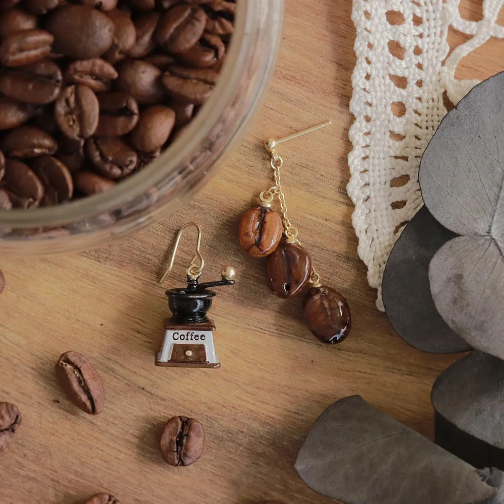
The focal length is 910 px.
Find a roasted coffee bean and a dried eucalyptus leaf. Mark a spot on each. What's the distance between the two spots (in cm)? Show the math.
Roasted coffee bean: at (80, 32), depth ≈ 12.2 cm
Dried eucalyptus leaf: at (417, 288), depth ≈ 15.0 cm
Difference in the image plane ≈ 6.2 cm
Depth difference = 15.0 - 12.2 = 2.8 cm
Straight-line distance = sqrt(difference in the image plane^2 + depth difference^2) = sqrt(6.2^2 + 2.8^2) = 6.8 cm
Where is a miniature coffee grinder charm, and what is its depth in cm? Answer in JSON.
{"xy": [191, 315], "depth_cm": 14.6}
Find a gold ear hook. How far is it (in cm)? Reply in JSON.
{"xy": [193, 265], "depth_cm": 15.3}
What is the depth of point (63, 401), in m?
0.151
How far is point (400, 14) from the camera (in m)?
0.154
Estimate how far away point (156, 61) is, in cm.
12.7
